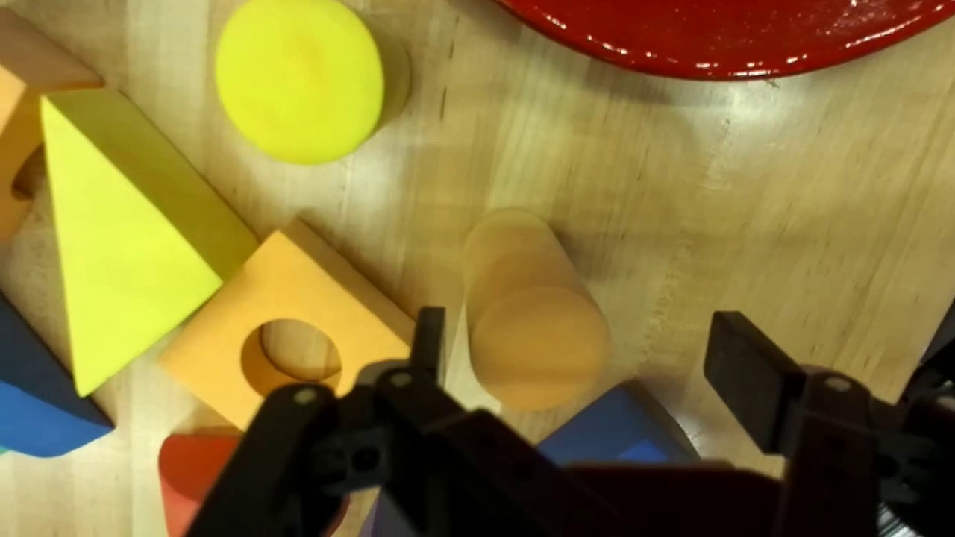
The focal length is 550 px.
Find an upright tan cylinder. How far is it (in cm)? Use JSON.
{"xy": [541, 351], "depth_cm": 14.5}
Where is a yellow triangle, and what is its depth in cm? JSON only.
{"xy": [127, 245], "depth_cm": 17.3}
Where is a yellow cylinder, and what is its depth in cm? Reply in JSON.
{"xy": [298, 81], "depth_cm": 12.2}
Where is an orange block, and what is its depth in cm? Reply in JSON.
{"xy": [280, 287], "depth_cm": 19.6}
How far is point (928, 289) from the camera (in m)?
0.229
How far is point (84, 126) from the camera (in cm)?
16.4
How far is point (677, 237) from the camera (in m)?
0.217
